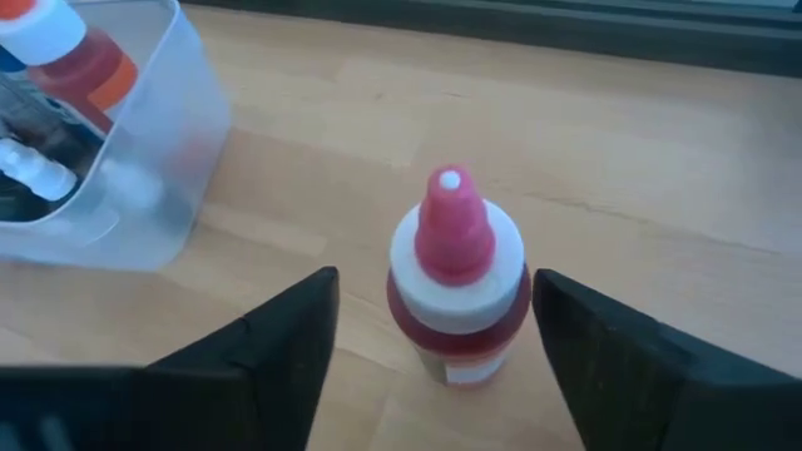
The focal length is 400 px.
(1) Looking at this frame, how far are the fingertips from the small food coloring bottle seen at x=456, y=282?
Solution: 3.2 cm
